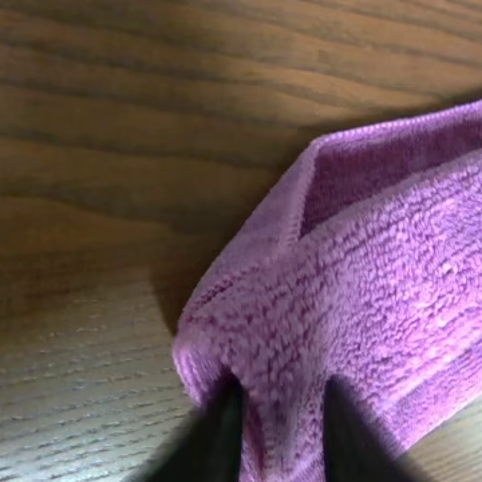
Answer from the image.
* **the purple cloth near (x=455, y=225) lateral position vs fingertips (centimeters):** right by 5.1
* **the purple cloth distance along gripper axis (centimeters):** 4.3
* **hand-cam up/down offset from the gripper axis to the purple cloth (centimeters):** up by 2.2
